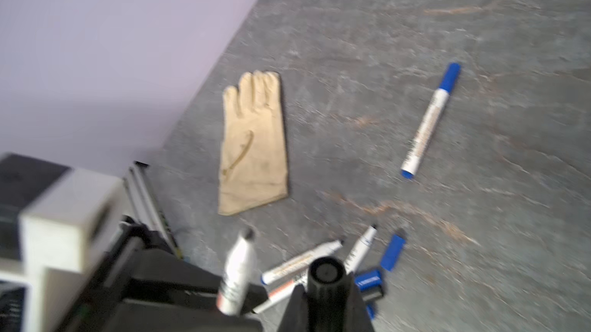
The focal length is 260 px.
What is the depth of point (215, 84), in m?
0.57
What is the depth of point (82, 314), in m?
0.14
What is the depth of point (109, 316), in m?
0.14
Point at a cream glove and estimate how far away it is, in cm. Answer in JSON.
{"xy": [253, 168], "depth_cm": 41.6}
